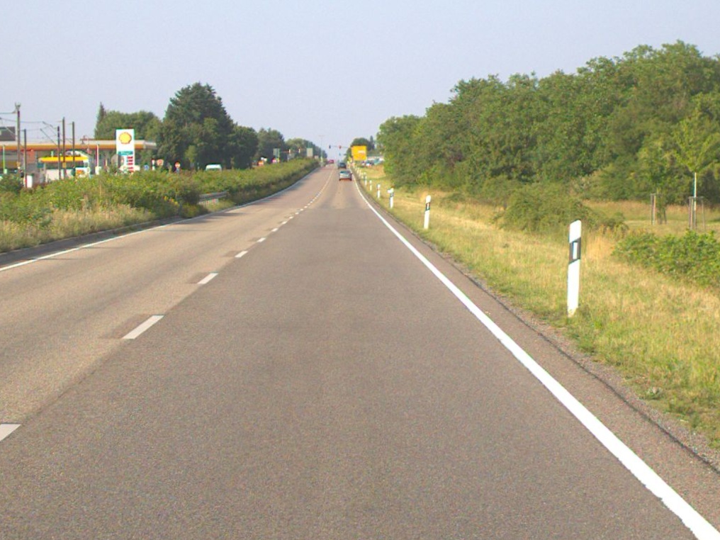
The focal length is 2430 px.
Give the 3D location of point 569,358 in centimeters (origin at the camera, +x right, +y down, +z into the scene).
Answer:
(192, 82, 2237)

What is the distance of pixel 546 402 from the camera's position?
17960 mm

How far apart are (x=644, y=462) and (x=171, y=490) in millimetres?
3068

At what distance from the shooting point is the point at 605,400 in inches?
714

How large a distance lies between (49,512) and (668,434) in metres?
5.55

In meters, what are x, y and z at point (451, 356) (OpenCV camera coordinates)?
(0.85, 0.80, 22.65)

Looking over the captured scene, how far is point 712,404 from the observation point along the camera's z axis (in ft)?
59.4

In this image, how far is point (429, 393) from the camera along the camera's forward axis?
18.7m

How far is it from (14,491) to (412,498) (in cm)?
203

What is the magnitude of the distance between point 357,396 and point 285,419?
5.85 feet

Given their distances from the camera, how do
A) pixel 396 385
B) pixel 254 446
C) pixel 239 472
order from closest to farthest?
pixel 239 472, pixel 254 446, pixel 396 385

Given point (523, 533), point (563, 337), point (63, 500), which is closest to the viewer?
point (523, 533)

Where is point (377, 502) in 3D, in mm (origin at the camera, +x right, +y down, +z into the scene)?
(86, 1155, 12216)

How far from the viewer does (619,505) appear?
12.1m

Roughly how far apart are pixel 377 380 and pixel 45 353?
159 inches

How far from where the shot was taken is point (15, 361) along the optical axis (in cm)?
2129

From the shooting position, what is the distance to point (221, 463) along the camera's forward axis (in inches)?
544

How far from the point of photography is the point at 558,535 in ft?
36.5

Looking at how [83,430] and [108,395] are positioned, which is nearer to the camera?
[83,430]

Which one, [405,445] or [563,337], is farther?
[563,337]

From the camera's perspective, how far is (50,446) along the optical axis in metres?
14.5

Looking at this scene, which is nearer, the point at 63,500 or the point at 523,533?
the point at 523,533

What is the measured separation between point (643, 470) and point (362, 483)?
1.73 meters
